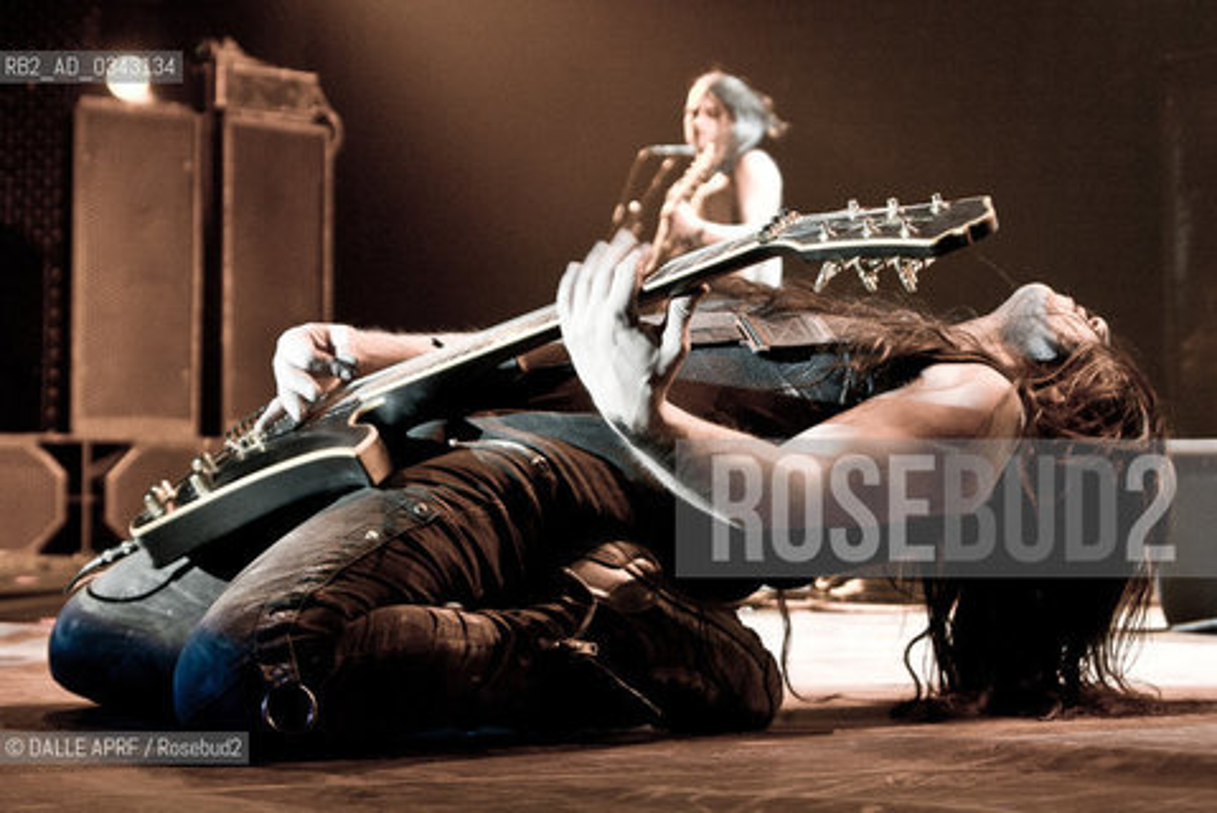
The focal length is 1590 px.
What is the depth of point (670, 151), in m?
6.328
